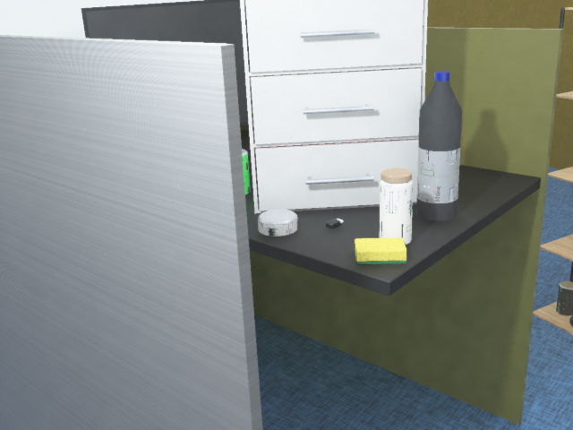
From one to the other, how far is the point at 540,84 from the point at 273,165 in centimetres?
69.6

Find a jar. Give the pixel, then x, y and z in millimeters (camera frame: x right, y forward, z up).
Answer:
[396,204], at (210, 1190, 20)

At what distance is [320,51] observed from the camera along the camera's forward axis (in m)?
1.308

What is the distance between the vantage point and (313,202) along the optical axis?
1.426m

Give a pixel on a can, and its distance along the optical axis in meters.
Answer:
(277, 223), 1.288 meters

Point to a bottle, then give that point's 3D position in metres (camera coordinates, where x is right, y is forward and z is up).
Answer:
[439, 152], at (0.318, 1.294, 0.130)

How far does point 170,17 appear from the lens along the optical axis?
1.755m

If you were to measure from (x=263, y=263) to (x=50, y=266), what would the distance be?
4.355ft

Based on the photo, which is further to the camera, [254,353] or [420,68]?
[420,68]

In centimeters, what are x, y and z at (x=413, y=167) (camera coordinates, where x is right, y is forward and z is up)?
(28.7, 140.6, 10.6)

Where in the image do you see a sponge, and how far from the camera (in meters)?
(380, 251), 1.149 meters

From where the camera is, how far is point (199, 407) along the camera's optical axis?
3.058 feet

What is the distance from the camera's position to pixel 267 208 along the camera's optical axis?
1.428 meters

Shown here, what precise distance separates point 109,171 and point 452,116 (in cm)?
71.4

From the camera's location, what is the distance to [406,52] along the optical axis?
131.5 centimetres

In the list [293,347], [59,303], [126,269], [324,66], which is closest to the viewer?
[126,269]

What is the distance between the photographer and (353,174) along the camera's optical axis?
1.406 metres

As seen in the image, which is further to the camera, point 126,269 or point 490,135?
point 490,135

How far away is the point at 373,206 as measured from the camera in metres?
1.448

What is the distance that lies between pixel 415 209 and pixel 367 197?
11.3 centimetres

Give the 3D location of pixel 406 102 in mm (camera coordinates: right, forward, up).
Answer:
(262, 1353, 245)
